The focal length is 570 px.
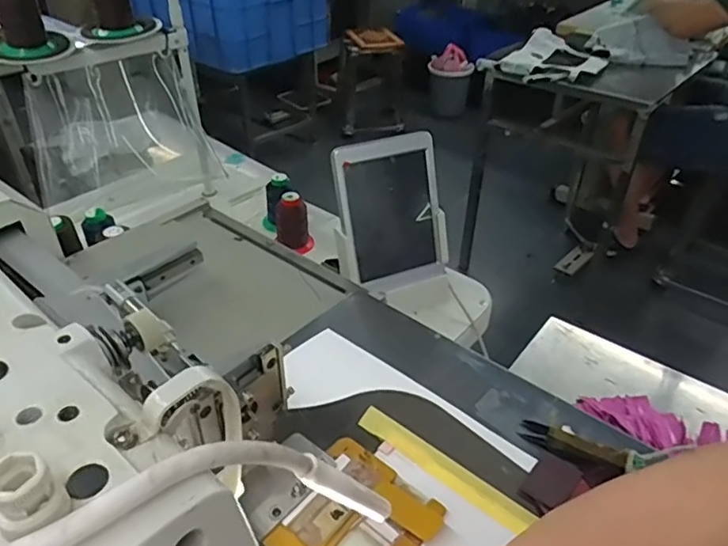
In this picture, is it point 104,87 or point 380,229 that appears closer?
point 380,229

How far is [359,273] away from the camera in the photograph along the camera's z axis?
2.576ft

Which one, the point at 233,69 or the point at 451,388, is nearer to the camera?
the point at 451,388

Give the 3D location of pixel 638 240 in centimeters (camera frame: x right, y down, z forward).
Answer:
(108.9, -12.7, 227.8)

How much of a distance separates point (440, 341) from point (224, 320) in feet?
0.799

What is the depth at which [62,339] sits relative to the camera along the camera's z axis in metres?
0.246

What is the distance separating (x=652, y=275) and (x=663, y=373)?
131.9cm

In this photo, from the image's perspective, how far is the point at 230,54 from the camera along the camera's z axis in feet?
7.773

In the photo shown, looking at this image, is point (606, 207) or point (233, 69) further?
point (233, 69)

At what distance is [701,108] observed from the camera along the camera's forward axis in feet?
5.826

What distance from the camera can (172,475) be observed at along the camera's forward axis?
18.6cm

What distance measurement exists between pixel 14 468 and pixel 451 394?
1.437 feet

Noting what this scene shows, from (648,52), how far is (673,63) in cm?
11.1

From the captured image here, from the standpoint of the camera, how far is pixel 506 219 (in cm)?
211.4

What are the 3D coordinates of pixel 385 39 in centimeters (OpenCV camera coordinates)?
(10.0, -107.9, 264.6)

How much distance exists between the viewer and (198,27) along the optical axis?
7.551 feet

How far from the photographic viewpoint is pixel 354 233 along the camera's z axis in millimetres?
767

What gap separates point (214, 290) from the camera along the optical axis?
26.06 inches

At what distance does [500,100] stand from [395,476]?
1447mm

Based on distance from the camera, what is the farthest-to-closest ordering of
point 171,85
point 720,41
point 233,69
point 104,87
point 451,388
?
point 233,69, point 720,41, point 171,85, point 104,87, point 451,388

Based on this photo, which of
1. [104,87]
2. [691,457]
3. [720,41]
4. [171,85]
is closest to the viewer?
[691,457]

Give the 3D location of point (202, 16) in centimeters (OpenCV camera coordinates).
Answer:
(-63.7, -101.5, 226.7)

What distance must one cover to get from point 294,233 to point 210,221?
167mm
